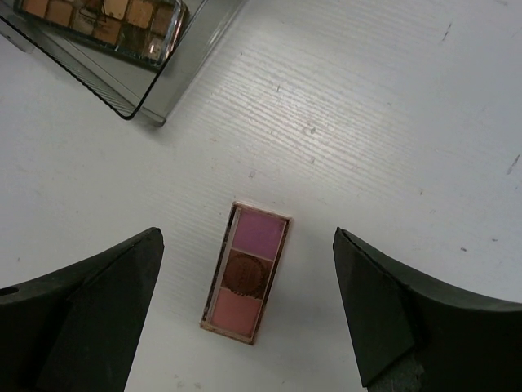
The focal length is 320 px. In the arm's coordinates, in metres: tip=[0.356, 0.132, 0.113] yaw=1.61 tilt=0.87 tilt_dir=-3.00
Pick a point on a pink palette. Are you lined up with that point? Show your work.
Pink palette: pixel (256, 232)
Where the gripper would land if it went straight down: (268, 219)
Error right in the picture ≈ -0.008 m
Error up in the picture ≈ -0.011 m
Picture right, in the arm's axes = (cos(yaw), sin(yaw)) = (cos(1.61), sin(1.61)) = (-0.039, 0.999)
Picture up, in the arm's axes = (-sin(yaw), cos(yaw)) = (-0.999, -0.039)
Move = error right · picture right + error up · picture up = -0.008 · (-0.039, 0.999) + (-0.011) · (-0.999, -0.039) = (0.011, -0.008) m
Goal = tip + move = (0.356, 0.132) + (0.011, -0.008) = (0.367, 0.124) m
Distance to move = √(0.011² + (-0.008)²) = 0.014 m
Lined up (within 0.02 m)? 0.014 < 0.02, so yes
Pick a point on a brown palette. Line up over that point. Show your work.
Brown palette: pixel (139, 28)
Where the gripper would land if it went straight down: (268, 219)
Error right in the picture ≈ -0.097 m
Error up in the picture ≈ 0.143 m
Picture right, in the arm's axes = (cos(yaw), sin(yaw)) = (cos(1.61), sin(1.61)) = (-0.039, 0.999)
Picture up, in the arm's axes = (-sin(yaw), cos(yaw)) = (-0.999, -0.039)
Move = error right · picture right + error up · picture up = -0.097 · (-0.039, 0.999) + 0.143 · (-0.999, -0.039) = (-0.139, -0.102) m
Goal = tip + move = (0.356, 0.132) + (-0.139, -0.102) = (0.217, 0.030) m
Distance to move = √((-0.139)² + (-0.102)²) = 0.172 m
Lined up before the move (within 0.02 m)? 0.172 ≥ 0.02, so no
